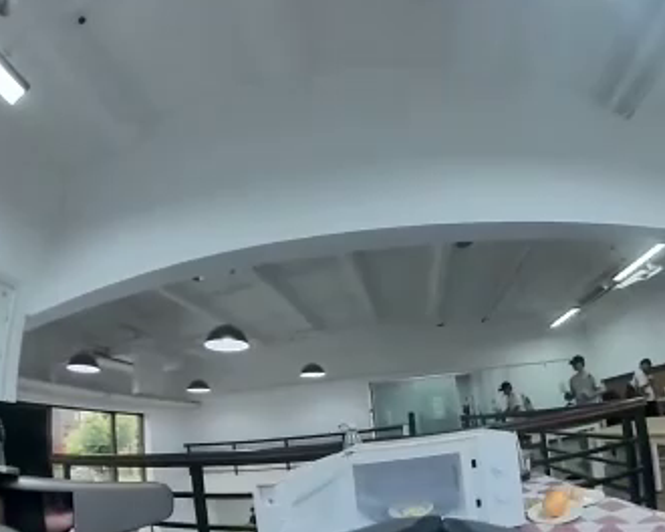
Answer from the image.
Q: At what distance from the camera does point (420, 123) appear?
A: Roughly 209.5 cm from the viewpoint.
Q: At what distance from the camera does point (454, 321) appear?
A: Roughly 474.0 cm from the viewpoint.
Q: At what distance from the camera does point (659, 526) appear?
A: Roughly 20.9 cm from the viewpoint.
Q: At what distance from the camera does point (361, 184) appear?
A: Roughly 196.0 cm from the viewpoint.
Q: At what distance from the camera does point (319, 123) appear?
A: Roughly 224.7 cm from the viewpoint.
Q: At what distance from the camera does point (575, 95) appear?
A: Roughly 202.4 cm from the viewpoint.
